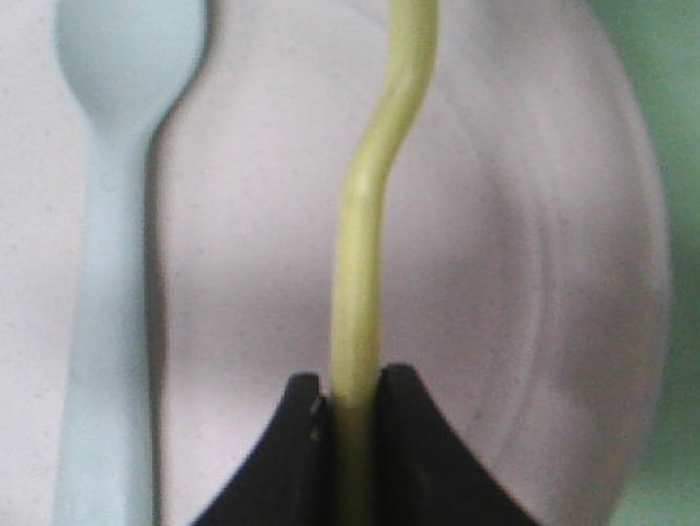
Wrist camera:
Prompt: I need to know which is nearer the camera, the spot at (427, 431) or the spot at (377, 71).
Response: spot at (427, 431)

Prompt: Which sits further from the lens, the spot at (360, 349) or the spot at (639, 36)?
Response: spot at (639, 36)

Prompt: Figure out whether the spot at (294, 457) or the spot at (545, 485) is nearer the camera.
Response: spot at (294, 457)

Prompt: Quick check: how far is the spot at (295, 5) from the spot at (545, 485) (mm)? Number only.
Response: 112

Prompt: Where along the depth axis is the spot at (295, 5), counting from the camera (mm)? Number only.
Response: 165

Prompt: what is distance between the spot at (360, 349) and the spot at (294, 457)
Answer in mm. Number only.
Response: 19

